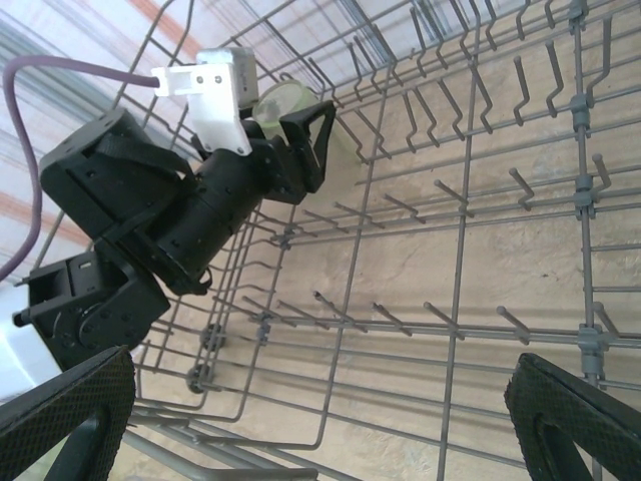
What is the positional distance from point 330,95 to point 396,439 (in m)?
0.50

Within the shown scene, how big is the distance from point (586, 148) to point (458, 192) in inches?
4.38

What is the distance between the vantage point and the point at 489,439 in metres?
0.28

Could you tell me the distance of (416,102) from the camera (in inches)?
19.21

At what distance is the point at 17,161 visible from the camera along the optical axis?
0.70m

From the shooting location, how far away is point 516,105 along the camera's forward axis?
391 millimetres

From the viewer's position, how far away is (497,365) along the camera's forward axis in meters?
0.30

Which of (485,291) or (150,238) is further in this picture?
(485,291)

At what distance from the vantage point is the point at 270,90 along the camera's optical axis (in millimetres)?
375

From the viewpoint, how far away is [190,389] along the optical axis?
0.52m

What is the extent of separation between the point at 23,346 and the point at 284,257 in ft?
1.02

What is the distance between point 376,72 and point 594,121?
31.9 cm

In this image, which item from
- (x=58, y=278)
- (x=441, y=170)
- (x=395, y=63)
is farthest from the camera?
(x=395, y=63)

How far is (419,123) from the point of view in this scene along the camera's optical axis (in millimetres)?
468

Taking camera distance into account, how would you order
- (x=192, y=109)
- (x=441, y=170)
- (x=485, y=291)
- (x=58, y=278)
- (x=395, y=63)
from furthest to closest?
(x=395, y=63) → (x=441, y=170) → (x=485, y=291) → (x=192, y=109) → (x=58, y=278)

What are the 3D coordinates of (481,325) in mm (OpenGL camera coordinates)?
(132, -70, -318)

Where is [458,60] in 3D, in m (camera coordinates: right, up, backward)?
(0.168, 0.212, -0.469)

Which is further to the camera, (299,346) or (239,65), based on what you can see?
(299,346)

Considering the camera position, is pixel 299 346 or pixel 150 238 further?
pixel 299 346

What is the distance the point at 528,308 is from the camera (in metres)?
0.31

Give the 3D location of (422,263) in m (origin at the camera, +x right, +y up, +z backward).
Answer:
(0.101, -0.024, -0.384)

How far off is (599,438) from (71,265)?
31.6 centimetres

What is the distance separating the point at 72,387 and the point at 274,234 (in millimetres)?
464
